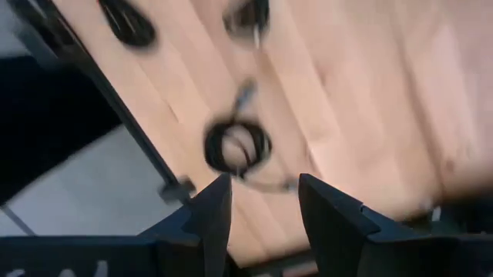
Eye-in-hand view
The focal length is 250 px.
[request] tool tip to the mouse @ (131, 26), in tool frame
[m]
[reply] Left: 0.14 m, up: 0.08 m, forward: 0.22 m.
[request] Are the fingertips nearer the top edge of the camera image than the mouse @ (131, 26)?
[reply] No.
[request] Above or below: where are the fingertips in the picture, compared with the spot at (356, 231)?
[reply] Above.
